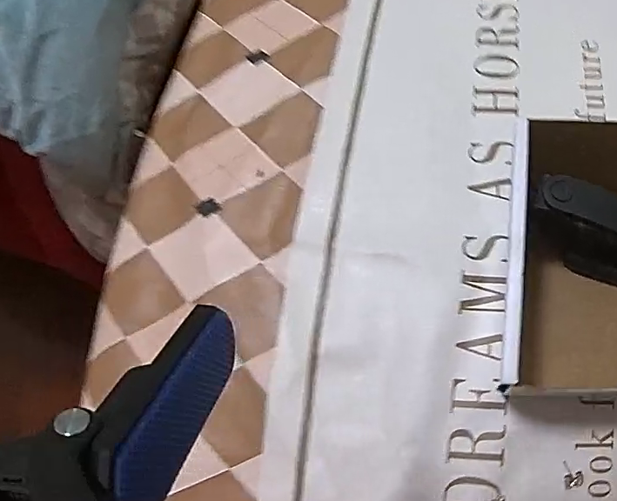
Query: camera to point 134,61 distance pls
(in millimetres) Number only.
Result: 437
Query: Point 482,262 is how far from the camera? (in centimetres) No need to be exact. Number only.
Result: 27
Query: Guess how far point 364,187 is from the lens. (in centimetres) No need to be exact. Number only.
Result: 31
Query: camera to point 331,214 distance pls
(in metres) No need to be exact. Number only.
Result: 0.31
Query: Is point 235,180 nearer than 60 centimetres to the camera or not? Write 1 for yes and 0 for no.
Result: 1
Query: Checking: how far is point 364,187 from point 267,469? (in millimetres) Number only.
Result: 168
